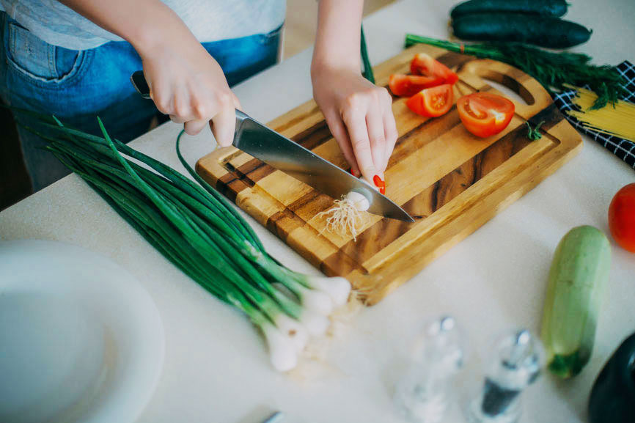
**Question:** What distance separates the dark cucumber located at (520, 29) from the camera?
**Answer:** 1066mm

**Question:** I'd like to know the width of the green onion located at (201, 237).
**Answer:** 82mm

**Question:** Which is nearer in depth, the green onion located at (201, 237) or the salt shaker located at (430, 372)?
**Answer:** The salt shaker

